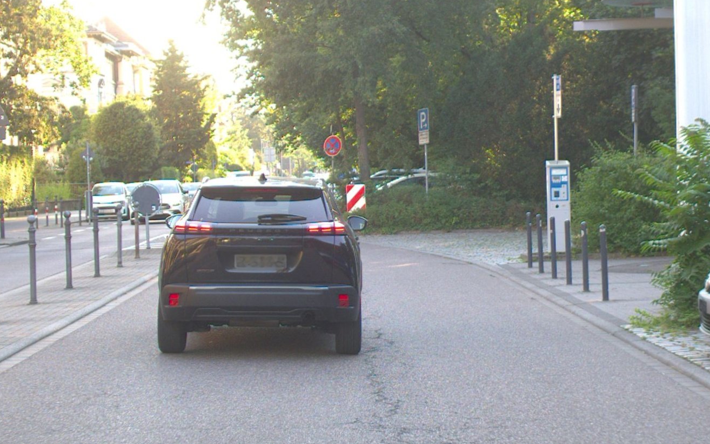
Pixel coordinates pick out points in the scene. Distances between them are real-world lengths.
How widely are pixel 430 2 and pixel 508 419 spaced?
144ft

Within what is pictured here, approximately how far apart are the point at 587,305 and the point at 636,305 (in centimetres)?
76

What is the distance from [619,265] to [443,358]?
49.2 feet

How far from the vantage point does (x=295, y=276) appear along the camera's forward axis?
594 inches

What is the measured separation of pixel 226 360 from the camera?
1549 cm

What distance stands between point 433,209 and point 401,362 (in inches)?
1343

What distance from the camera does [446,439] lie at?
10914mm

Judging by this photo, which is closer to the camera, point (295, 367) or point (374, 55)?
point (295, 367)

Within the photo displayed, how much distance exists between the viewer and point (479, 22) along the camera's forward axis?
180 feet

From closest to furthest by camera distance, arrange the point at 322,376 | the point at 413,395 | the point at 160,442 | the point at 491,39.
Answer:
the point at 160,442, the point at 413,395, the point at 322,376, the point at 491,39

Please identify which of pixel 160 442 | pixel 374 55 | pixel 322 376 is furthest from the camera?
pixel 374 55

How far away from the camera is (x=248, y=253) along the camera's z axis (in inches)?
591

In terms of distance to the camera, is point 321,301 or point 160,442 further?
point 321,301

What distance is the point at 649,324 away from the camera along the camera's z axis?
18787mm

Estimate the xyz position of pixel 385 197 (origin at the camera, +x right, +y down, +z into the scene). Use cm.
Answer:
(83, -66, 5003)

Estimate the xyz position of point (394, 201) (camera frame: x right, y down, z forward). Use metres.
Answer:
(1.06, -0.56, 50.19)

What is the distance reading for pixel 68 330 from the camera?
18066 mm

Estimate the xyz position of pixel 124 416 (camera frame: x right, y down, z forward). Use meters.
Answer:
(-1.48, 1.23, 11.87)

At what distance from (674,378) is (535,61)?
3568cm

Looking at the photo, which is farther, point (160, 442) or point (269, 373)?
point (269, 373)

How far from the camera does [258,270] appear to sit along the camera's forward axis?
1502 centimetres

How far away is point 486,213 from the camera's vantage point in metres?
49.7

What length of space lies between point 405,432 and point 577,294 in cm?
1302
